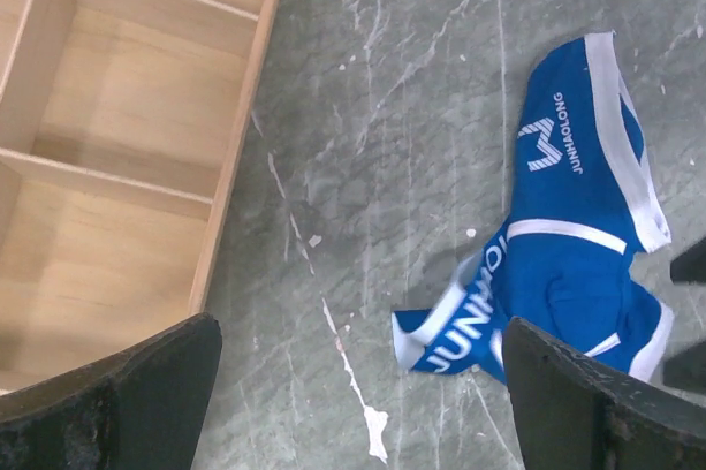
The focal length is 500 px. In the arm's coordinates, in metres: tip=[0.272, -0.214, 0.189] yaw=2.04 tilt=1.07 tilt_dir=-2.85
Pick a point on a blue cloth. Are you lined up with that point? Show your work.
Blue cloth: pixel (547, 278)
Where the gripper would land if lowered straight down: (284, 330)
Error right in the picture ≈ 0.180 m
Error up in the picture ≈ 0.040 m
Picture right, in the arm's axes = (cos(yaw), sin(yaw)) = (cos(2.04), sin(2.04)) = (-0.452, 0.892)
Picture up, in the arm's axes = (-sin(yaw), cos(yaw)) = (-0.892, -0.452)
Move = error right · picture right + error up · picture up = 0.180 · (-0.452, 0.892) + 0.040 · (-0.892, -0.452) = (-0.117, 0.142) m
New position = tip + move = (0.272, -0.214) + (-0.117, 0.142) = (0.155, -0.072) m
Length of the move = √((-0.117)² + 0.142²) = 0.184 m
Lined up (within 0.02 m)? 0.184 ≥ 0.02, so no
